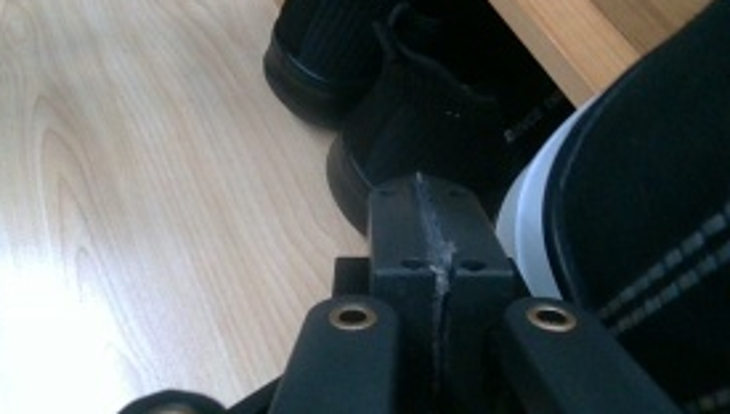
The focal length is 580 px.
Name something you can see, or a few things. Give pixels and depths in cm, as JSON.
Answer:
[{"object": "table", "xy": [49, 293], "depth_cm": 30.9}]

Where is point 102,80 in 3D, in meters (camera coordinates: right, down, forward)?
(-0.173, -0.083, 0.377)

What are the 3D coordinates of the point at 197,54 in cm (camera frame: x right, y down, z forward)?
(-11.4, -10.4, 39.2)

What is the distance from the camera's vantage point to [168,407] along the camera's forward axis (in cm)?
6.0

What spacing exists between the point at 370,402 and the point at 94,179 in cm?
32.7

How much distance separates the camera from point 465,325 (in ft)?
0.273

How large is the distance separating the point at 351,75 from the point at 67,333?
0.203m

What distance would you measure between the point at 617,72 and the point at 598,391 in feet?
0.391

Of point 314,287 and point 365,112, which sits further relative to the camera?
point 314,287

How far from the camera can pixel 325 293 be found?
12.46 inches

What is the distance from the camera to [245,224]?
0.334 meters

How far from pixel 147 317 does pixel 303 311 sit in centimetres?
8.3

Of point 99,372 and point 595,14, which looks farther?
point 99,372

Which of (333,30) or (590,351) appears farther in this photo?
(333,30)

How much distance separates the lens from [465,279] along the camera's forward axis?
0.082 metres

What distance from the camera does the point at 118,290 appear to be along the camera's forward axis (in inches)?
12.27

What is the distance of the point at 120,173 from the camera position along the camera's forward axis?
34.5cm

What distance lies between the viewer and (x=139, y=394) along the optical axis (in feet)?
0.942
